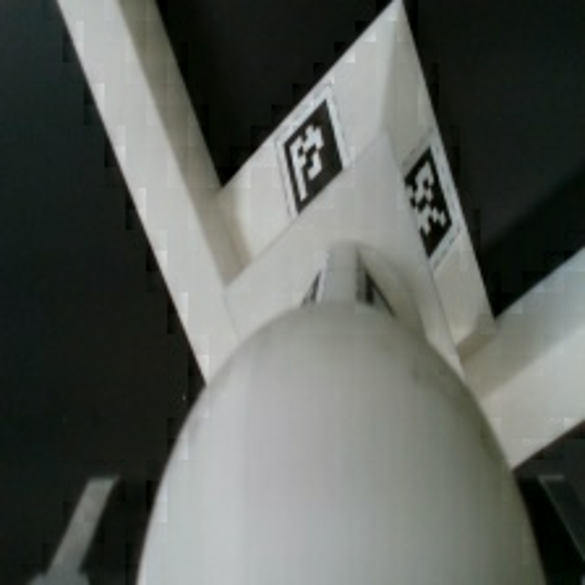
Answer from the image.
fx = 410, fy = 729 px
Estimate the distance from the camera to the surface at <474, 218>. I need it in inches. Number only.

7

Does the surface at <24, 288> lie farther from the camera than the surface at <560, 129>? Answer yes or no.

yes

How far is the surface at <400, 30> from where the picture was taken? I need it in inches. Number only.

6

Give me the depth of the surface at <16, 103>. I need it in inches. Number only.

8

Tell me how far into the scene the surface at <158, 116> sits, measured from the camera. I need it in inches. Number only.

6

what is distance of the surface at <69, 121> to the camera
I need it in inches. Number only.

8

What's the distance between the surface at <24, 288> and the surface at <474, 218>? I need it in inches. Number only.

9

